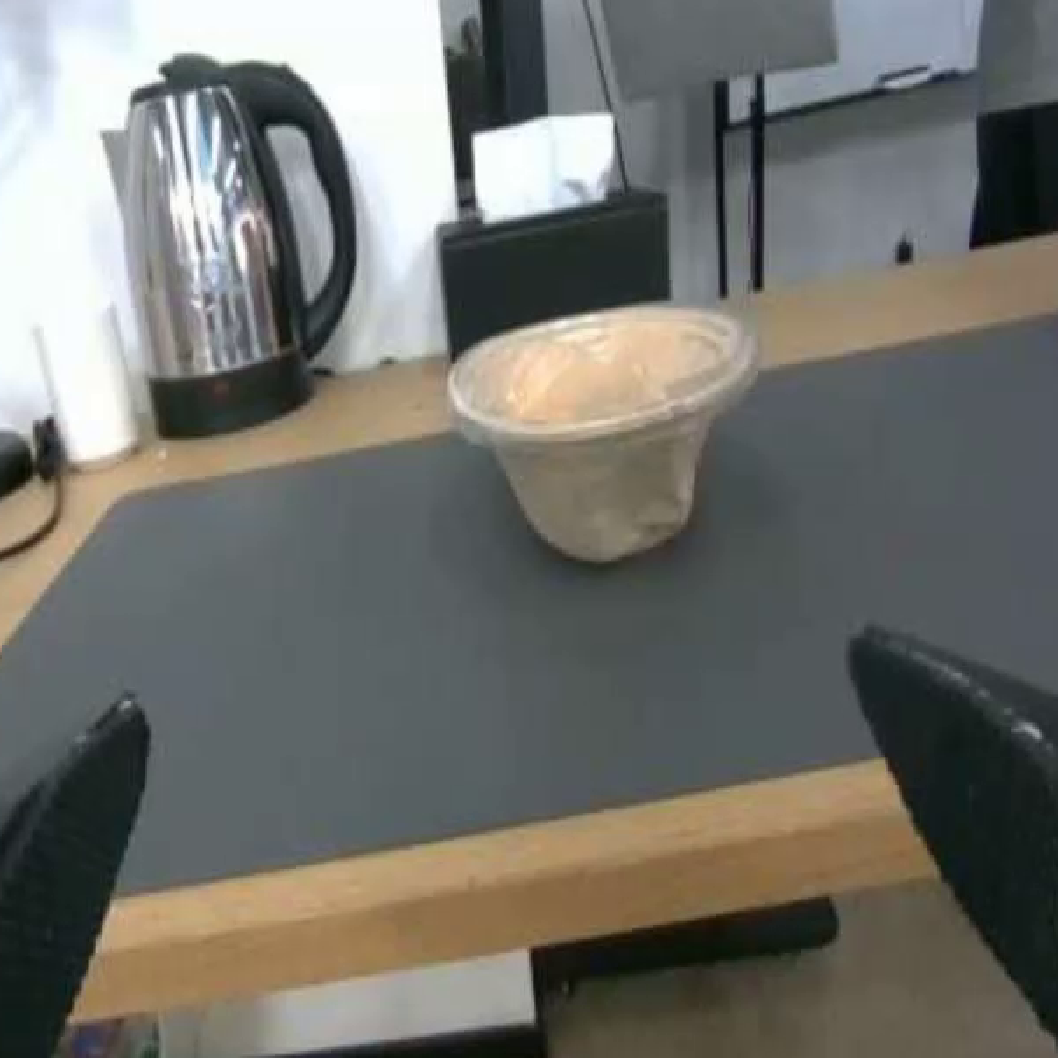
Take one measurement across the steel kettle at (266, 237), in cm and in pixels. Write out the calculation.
Physical size ~ 20.0 cm
Endpoints: (126, 252), (354, 229)
Size in the image = sqrt((354 - 126)**2 + (252 - 229)**2) = 229 px
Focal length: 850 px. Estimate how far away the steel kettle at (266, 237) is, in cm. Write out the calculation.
Distance = focal length * physical size / size in the image = 850 * 20.0 / 229 = 74.2 cm
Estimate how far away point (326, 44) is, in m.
0.791
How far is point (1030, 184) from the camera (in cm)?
117.3
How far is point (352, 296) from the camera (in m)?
0.859
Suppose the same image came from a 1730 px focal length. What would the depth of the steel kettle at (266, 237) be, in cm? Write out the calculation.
Distance = focal length * physical size / size in the image = 1730 * 20.0 / 229 = 151.1 cm
